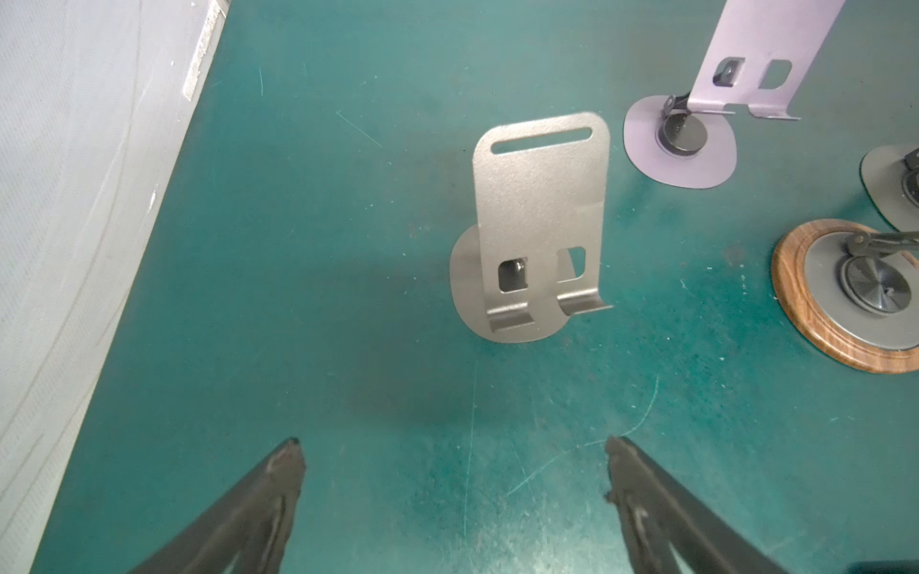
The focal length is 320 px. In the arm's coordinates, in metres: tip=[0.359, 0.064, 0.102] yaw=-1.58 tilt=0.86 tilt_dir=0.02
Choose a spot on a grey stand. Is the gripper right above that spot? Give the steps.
Grey stand: pixel (518, 292)
Spot straight below the gripper: (456, 444)
Offset right in the picture ~ 0.030 m
Offset up in the picture ~ 0.064 m
Picture right, in the arm's axes = (cos(yaw), sin(yaw)) = (cos(-1.58), sin(-1.58)) = (-0.009, -1.000)
Picture up, in the arm's axes = (-sin(yaw), cos(yaw)) = (1.000, -0.009)
Move = offset right * picture right + offset up * picture up = 0.030 * (-0.009, -1.000) + 0.064 * (1.000, -0.009) = (0.064, -0.031) m
Target = tip + move = (0.359, 0.064) + (0.064, -0.031) = (0.423, 0.033) m
Distance to move = sqrt(0.064**2 + (-0.031)**2) = 0.071 m
Lined up (within 0.02 m)? 0.071 >= 0.02, so no
